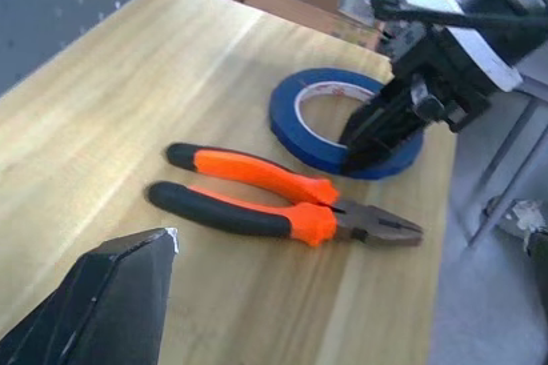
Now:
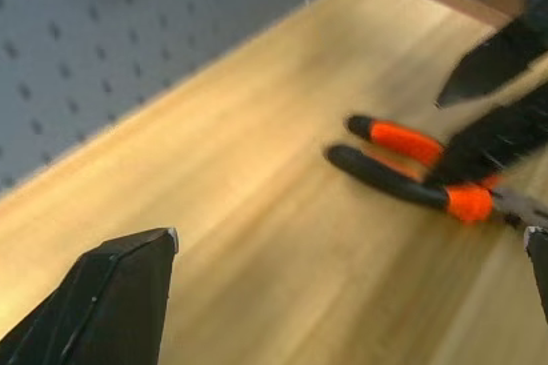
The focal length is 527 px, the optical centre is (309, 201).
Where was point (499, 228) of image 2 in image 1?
[347, 245]
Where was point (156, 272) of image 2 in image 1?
on the gripper
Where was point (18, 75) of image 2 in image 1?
out of view
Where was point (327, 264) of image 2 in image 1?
[168, 325]
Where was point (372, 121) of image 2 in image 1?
[194, 149]
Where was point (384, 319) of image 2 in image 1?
out of view
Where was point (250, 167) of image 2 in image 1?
[56, 225]
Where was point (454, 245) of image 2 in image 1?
[304, 272]
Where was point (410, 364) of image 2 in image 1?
out of view
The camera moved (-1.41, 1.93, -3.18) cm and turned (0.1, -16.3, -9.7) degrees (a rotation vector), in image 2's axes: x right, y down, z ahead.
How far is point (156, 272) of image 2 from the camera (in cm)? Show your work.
Match in image 1: it moves with the camera, so can't triangulate
Estimated depth ≈ 9.4 cm
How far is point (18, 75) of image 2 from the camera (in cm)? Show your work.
Match in image 1: out of view, so can't triangulate
Estimated depth ≈ 26.0 cm
